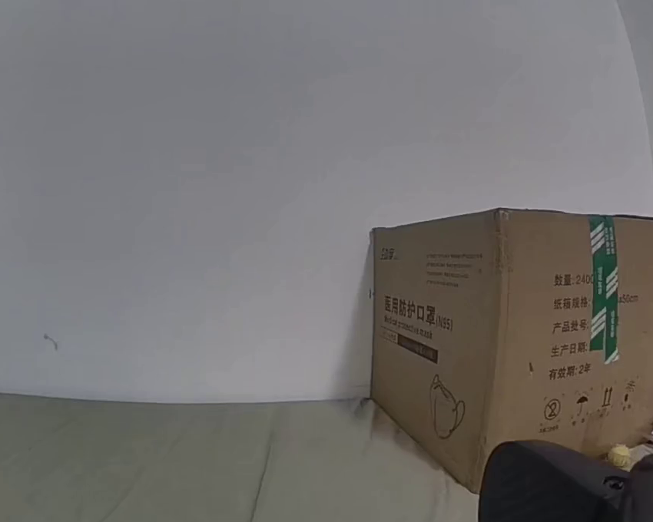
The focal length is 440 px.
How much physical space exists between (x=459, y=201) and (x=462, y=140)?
20.2 centimetres

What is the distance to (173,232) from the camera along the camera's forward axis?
3.740ft

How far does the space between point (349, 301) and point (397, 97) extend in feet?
2.128

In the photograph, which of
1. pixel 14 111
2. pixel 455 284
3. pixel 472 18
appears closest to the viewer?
pixel 455 284

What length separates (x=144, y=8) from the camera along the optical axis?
1103 millimetres

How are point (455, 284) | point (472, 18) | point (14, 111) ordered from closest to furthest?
point (455, 284)
point (14, 111)
point (472, 18)

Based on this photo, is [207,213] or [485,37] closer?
[207,213]

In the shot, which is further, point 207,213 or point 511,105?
point 511,105

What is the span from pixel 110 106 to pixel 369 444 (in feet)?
3.668

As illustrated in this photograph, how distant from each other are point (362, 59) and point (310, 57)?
6.60 inches

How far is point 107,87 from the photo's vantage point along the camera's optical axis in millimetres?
1079

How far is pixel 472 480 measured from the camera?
714 millimetres

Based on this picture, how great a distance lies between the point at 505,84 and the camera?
143.9 centimetres

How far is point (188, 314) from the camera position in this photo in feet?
3.783

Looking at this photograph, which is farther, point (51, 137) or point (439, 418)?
point (51, 137)

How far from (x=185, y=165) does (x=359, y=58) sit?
64.0 centimetres

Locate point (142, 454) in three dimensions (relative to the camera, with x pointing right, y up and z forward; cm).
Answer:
(-35.5, -40.1, 77.5)

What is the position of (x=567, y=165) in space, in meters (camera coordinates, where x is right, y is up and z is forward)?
(0.937, 0.346, 1.517)

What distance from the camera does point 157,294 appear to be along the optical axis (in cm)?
112.9

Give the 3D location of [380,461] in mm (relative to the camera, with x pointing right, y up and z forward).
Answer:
(123, -402, 830)

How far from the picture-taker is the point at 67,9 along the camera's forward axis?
103.4cm

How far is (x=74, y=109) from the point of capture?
1053mm

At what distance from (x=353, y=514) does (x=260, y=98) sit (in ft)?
3.520
